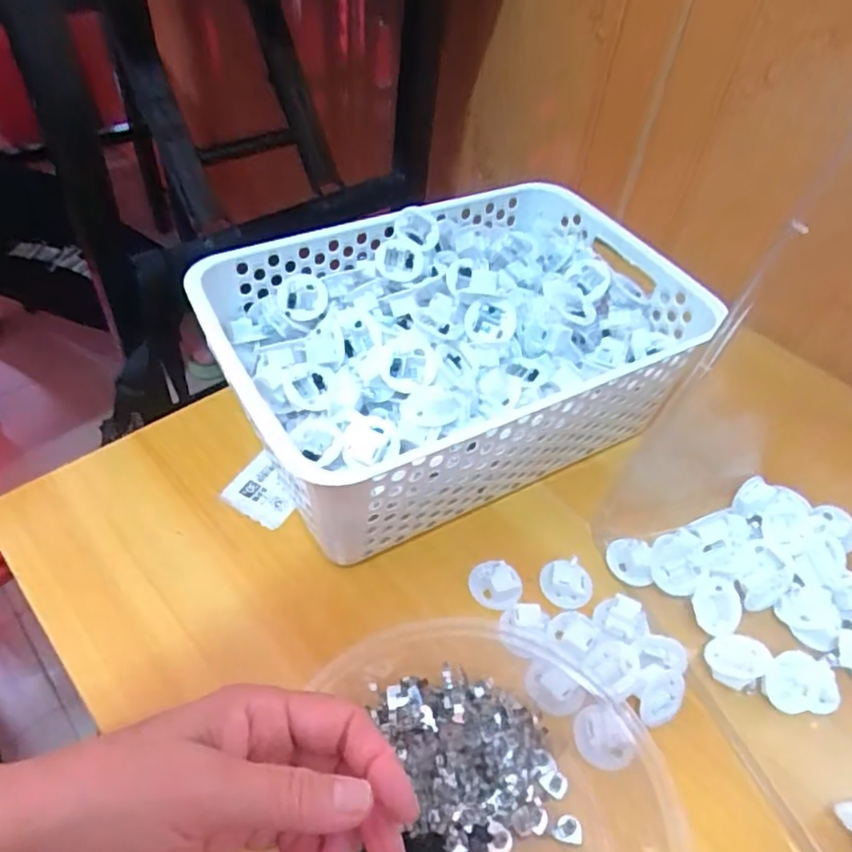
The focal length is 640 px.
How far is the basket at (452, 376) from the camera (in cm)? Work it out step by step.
Edge pixels: (292, 500), (722, 303)
Real span ≈ 33.3 cm
Span in the image = √((722 - 292)² + (500 - 303)²) = 473 px
Depth = focal length × real span / span in the image = 640 × 33.3 / 473 = 45.1 cm
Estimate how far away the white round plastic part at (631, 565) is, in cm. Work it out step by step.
Edge pixels: (628, 538), (629, 586)
Real span ≈ 3.0 cm
Span in the image = √((629 - 628)² + (586 - 538)²) = 48 px
Depth = focal length × real span / span in the image = 640 × 3.0 / 48 = 40.0 cm
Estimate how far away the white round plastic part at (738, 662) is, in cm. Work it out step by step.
Edge pixels: (703, 657), (773, 657)
Real span ≈ 3.9 cm
Span in the image = 773 - 703 = 70 px
Depth = focal length × real span / span in the image = 640 × 3.9 / 70 = 35.7 cm
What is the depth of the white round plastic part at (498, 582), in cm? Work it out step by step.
Edge pixels: (467, 585), (522, 585)
Real span ≈ 3.4 cm
Span in the image = 522 - 467 = 55 px
Depth = focal length × real span / span in the image = 640 × 3.4 / 55 = 39.6 cm
